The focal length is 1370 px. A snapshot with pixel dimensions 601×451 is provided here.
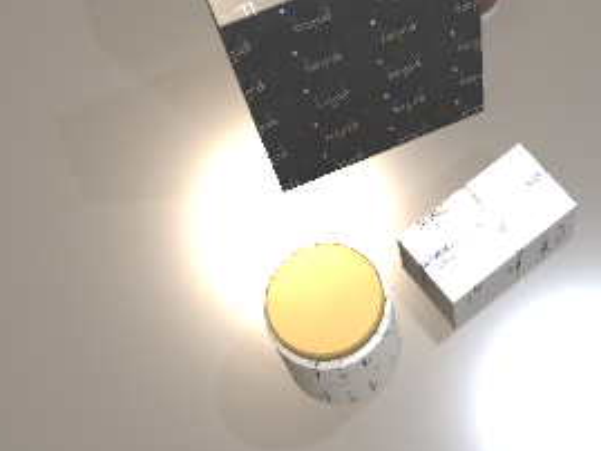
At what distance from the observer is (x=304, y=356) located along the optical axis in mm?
946

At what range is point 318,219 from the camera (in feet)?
3.662

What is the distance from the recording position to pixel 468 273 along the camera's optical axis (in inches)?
39.72

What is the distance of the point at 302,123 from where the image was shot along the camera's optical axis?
1.031 metres

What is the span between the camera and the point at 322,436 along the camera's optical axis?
1052 millimetres

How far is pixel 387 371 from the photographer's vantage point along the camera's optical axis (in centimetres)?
103.1

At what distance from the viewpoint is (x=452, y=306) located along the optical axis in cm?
101.4

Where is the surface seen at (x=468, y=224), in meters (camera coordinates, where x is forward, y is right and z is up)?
(1.023, 0.126, 0.001)

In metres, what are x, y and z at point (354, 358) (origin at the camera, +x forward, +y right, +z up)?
(0.953, 0.038, -0.091)

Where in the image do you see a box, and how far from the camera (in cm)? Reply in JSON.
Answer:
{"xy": [488, 235], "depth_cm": 101.7}

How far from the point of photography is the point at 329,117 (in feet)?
3.404
